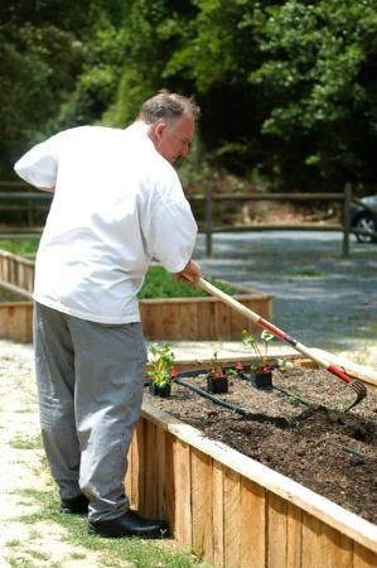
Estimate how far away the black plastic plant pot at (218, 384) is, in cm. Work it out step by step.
Edge pixels: (206, 384), (228, 384)
Real span ≈ 10.9 cm
Span in the image = 228 − 206 = 22 px
Focal length ≈ 1840 px
Depth = focal length × real span / span in the image = 1840 × 10.9 / 22 = 911.6 cm
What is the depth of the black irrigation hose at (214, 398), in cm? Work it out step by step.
Edge pixels: (174, 379), (250, 416)
Real span ≈ 40.1 cm
Span in the image = √((250 − 174)² + (416 − 379)²) = 85 px
Depth = focal length × real span / span in the image = 1840 × 40.1 / 85 = 868.0 cm
